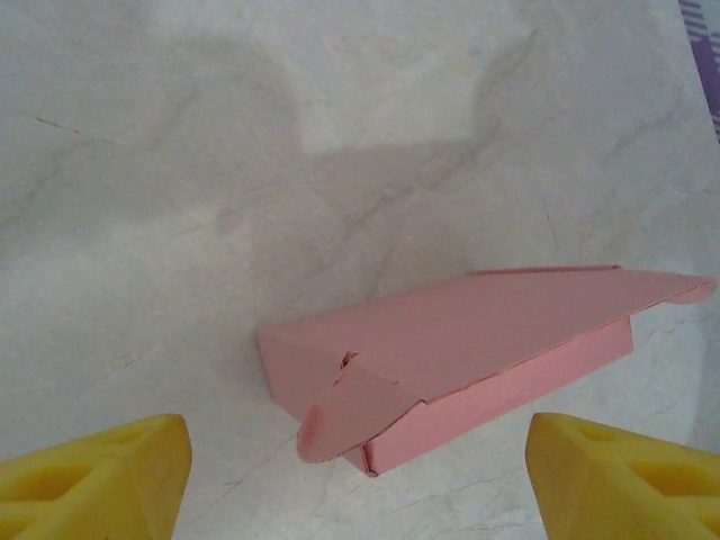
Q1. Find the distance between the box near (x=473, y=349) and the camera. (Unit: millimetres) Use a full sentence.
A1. In this image, the depth of the box near (x=473, y=349) is roughly 142 mm.

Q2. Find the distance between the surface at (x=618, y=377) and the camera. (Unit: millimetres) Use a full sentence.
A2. In this image, the depth of the surface at (x=618, y=377) is roughly 362 mm.

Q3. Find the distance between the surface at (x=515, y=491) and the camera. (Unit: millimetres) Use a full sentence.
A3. In this image, the depth of the surface at (x=515, y=491) is roughly 302 mm.

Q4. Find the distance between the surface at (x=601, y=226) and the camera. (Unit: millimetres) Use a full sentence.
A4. In this image, the depth of the surface at (x=601, y=226) is roughly 370 mm.

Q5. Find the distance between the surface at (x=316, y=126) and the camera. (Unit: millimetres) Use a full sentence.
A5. In this image, the depth of the surface at (x=316, y=126) is roughly 260 mm.

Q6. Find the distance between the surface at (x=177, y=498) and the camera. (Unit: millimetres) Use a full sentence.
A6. In this image, the depth of the surface at (x=177, y=498) is roughly 89 mm.

